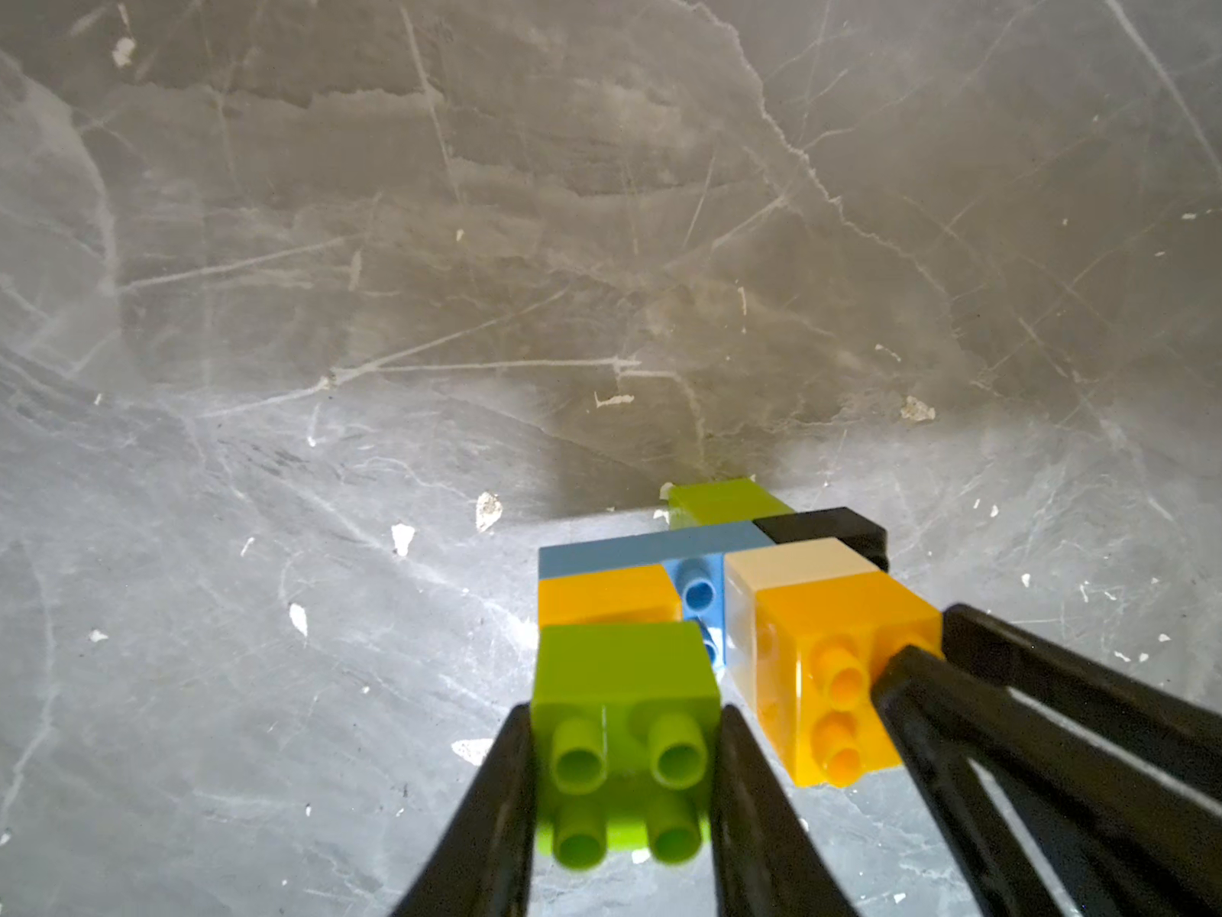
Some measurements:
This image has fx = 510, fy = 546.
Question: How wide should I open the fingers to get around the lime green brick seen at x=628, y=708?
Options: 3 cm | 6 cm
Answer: 3 cm

